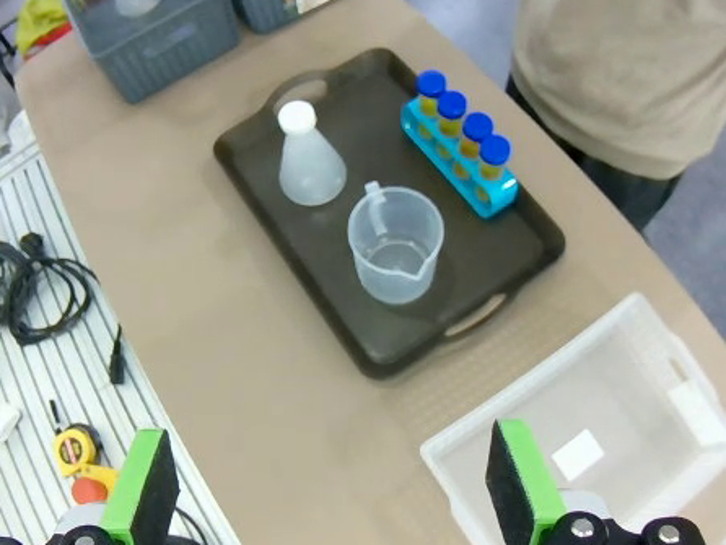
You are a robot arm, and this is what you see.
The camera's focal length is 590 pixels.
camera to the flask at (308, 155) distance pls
That's 0.653 meters.

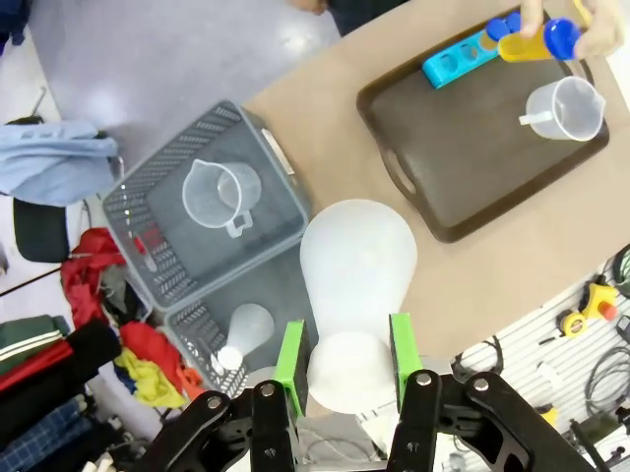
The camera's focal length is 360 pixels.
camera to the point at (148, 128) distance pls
That's 1.560 meters.

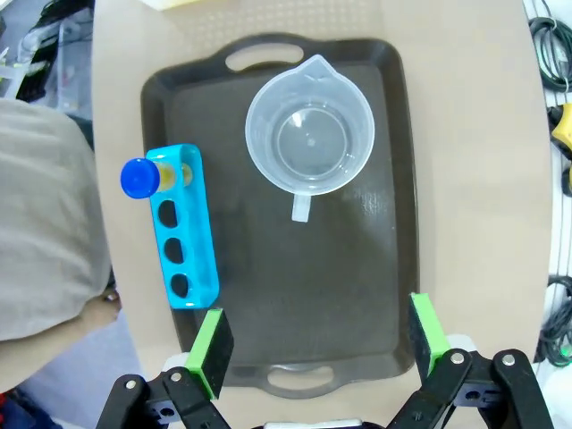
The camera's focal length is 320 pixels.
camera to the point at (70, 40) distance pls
That's 1.188 meters.

